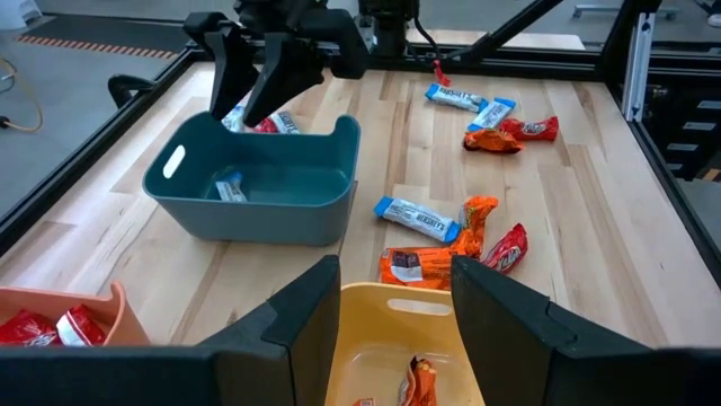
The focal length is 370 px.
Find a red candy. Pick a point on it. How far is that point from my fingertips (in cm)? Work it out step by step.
Where the fingertips would meet: pixel (397, 270), depth ≈ 11.0 cm
Red candy: pixel (526, 131), depth ≈ 48.6 cm
Ahead = object depth − fingertip depth = 48.6 − 11.0 = 37.6 cm
Right of the fingertips ≈ 20.8 cm
Down from the fingertips ≈ -11.9 cm
Total distance = √(ahead² + right² + down²) = √(37.6² + 20.8² + (-11.9)²) = 44.6 cm
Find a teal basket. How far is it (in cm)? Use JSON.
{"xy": [296, 168], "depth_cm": 45.4}
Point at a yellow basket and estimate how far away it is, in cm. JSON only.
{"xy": [397, 326], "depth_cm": 28.8}
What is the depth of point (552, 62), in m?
0.611
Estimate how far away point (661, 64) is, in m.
0.592
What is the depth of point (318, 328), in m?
0.077
